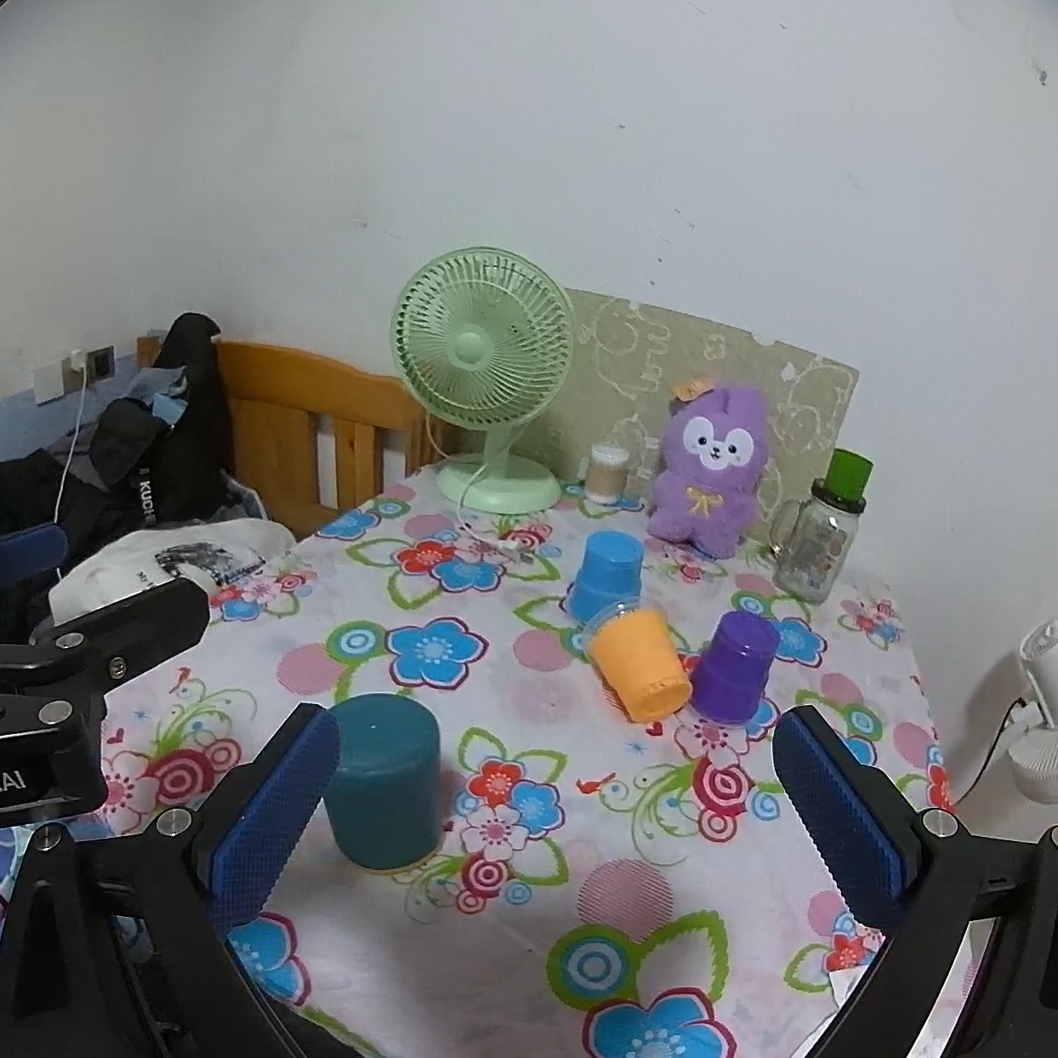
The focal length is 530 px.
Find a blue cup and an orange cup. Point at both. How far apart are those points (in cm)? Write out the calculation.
Blue cup: pixel (609, 574), depth ≈ 45.9 cm
Orange cup: pixel (633, 651), depth ≈ 39.2 cm
Difference in the image plane ≈ 5.8 cm
Depth difference = 45.9 − 39.2 = 6.7 cm
Total distance = √(difference in the image plane² + depth difference²) = √(5.8² + 6.7²) = 8.9 cm
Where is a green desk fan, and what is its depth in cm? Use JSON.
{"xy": [481, 321], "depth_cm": 52.0}
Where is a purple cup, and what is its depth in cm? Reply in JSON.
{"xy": [731, 670], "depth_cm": 38.3}
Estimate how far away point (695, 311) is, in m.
0.629
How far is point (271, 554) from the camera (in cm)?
72.2
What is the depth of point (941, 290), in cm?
48.7
